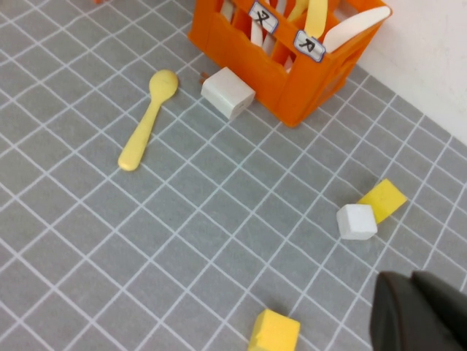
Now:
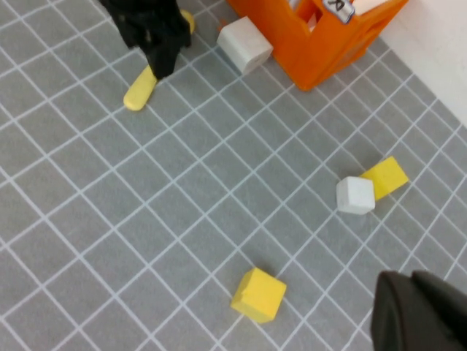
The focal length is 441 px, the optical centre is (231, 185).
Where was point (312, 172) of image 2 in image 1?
[311, 204]
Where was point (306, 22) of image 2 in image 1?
[283, 65]
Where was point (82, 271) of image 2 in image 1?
[96, 336]
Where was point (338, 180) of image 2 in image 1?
[337, 209]
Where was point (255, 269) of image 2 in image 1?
[266, 310]
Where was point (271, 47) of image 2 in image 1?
[253, 92]
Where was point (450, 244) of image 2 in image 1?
[459, 256]
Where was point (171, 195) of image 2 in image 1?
[175, 247]
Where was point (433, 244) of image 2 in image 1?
[442, 259]
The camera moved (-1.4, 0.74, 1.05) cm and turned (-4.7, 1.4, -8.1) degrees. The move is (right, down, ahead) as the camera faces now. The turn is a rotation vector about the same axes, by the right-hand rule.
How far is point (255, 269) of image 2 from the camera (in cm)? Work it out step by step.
Match in image 1: (266, 310)
Lens distortion: small
Corrected for the turn = (266, 310) rotated by (4.7, -1.4, 8.1) degrees = (240, 275)
Shift in x = 240 - 255 = -15 px
Pixels from centre = 240 - 231 = 9 px
Depth = (focal length × move right - pixels from centre × move ahead) / shift = (441 × (-1.4) - 9 × 1.05) / (-15) = (-617.4 - 9.45) / (-15) = -626.85 / (-15) = 41.8 cm
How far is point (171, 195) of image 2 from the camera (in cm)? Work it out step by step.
Match in image 1: (175, 247)
Lens distortion: small
Corrected for the turn = (175, 247) rotated by (4.7, -1.4, 8.1) degrees = (159, 202)
Shift in x = 159 - 171 = -12 px
Pixels from centre = 159 - 231 = -72 px
Depth = (focal length × move right - pixels from centre × move ahead) / shift = (441 × (-1.4) - (-72) × 1.05) / (-12) = (-617.4 - (-75.6)) / (-12) = -541.8 / (-12) = 45.1 cm
